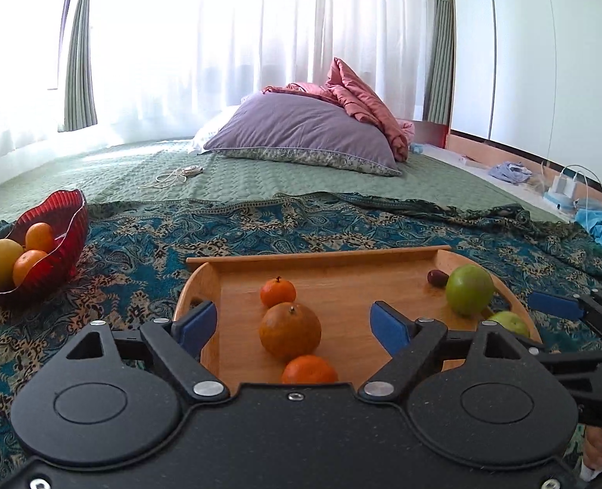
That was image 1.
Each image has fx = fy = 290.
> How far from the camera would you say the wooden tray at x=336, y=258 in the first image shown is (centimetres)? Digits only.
37.1
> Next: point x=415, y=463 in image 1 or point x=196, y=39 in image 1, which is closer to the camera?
point x=415, y=463 in image 1
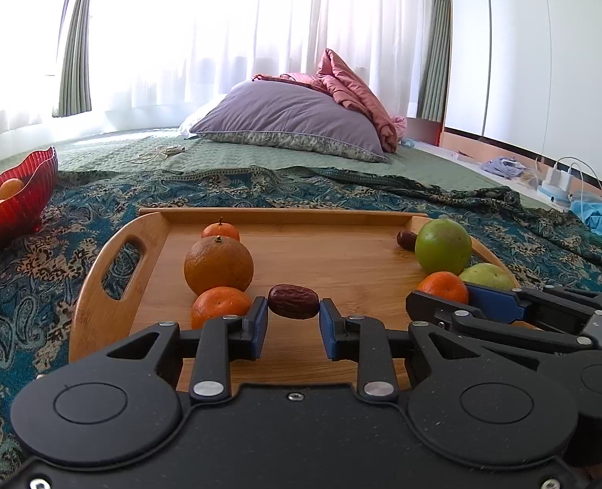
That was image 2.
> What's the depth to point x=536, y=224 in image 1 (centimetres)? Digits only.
55.7
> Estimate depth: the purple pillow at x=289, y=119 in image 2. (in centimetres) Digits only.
89.5
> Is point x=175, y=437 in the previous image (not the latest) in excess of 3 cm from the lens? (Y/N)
Y
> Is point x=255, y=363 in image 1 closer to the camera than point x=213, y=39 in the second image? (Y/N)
Y
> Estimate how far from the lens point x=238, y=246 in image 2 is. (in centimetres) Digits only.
20.6
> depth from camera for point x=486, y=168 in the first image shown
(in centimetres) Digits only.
113.8
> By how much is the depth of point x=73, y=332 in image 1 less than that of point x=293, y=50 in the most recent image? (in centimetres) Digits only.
113.1
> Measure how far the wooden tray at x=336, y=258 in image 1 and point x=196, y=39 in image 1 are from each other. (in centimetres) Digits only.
152.8
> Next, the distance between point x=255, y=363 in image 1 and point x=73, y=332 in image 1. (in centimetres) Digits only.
20.2
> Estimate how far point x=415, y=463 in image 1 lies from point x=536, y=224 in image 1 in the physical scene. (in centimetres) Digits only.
78.1
